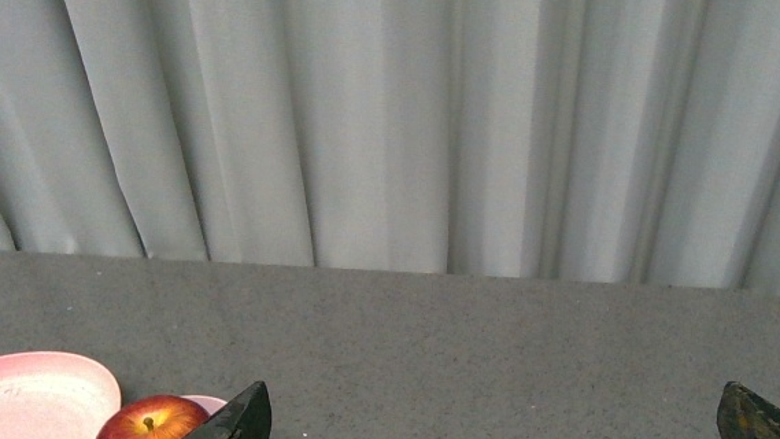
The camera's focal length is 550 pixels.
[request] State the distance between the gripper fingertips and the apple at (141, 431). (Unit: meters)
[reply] 0.343
